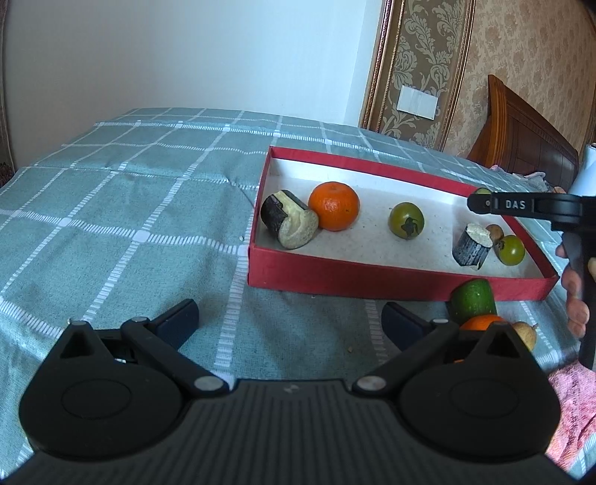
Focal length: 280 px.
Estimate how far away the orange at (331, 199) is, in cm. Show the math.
Physical span ≈ 4.2 cm
Edge pixels: (323, 183), (347, 227)
Span in the image = √((347 − 323)² + (227 − 183)²) = 50 px
Distance = focal length × physical span ÷ span in the image = 280 × 4.2 ÷ 50 = 23.5 cm
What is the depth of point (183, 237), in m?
0.206
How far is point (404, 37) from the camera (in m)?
0.650
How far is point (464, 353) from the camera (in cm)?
8.2
